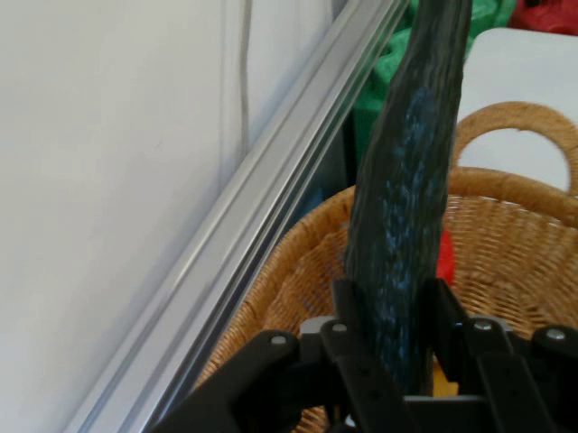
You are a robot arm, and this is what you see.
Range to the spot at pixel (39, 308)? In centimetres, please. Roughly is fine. about 42 centimetres
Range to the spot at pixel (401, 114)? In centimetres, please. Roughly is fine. about 17 centimetres
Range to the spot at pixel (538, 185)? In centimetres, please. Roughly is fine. about 39 centimetres
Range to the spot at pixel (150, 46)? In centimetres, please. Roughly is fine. about 46 centimetres
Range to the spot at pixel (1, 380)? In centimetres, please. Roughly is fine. about 40 centimetres
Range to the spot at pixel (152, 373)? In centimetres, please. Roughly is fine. about 45 centimetres
